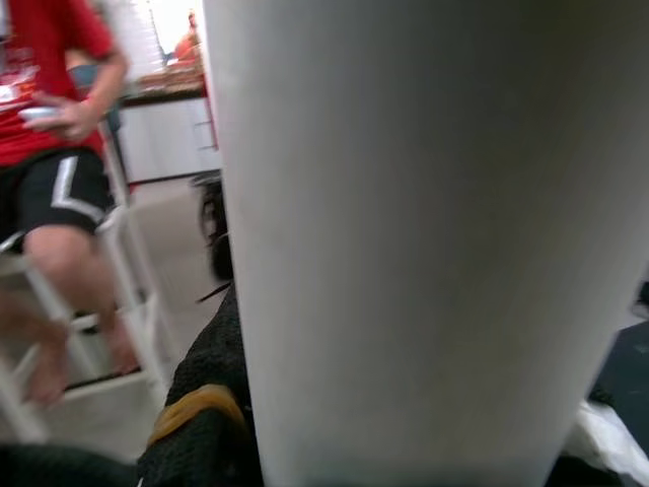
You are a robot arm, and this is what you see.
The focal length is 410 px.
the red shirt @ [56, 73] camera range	950 mm
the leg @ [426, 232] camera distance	45 mm
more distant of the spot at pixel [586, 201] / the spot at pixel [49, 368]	The spot at pixel [49, 368]
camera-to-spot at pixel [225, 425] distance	61 mm
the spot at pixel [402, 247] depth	46 mm
